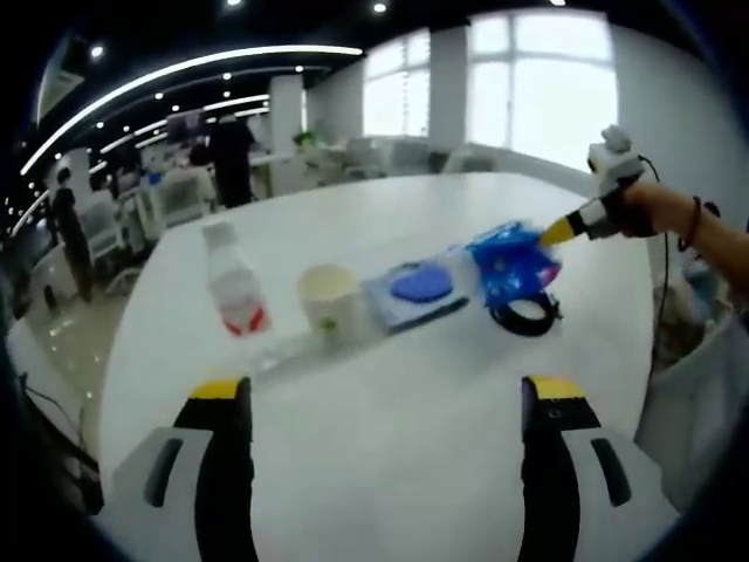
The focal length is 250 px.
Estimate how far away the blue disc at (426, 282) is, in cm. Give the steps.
True span ≈ 9.4 cm
Endpoints: (392, 282), (452, 282)
Span in pixels = 452 − 392 = 60 px
Depth = focal length × true span / span in pixels = 250 × 9.4 / 60 = 39.2 cm
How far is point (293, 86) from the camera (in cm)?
399.6
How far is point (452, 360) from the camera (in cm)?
27.0
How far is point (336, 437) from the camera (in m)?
0.19
